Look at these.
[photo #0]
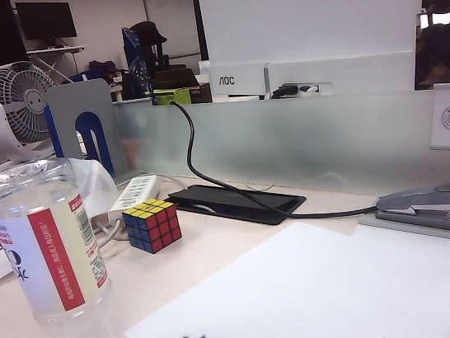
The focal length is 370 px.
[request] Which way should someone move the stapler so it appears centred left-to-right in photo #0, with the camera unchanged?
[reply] left
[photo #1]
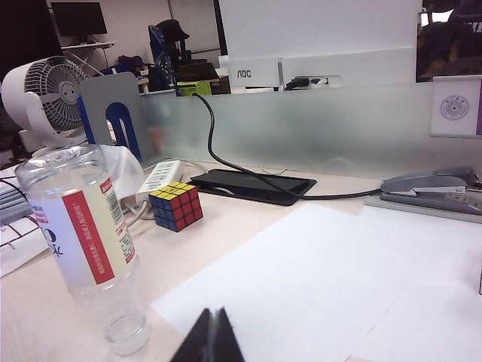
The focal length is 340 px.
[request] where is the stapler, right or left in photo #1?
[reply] right
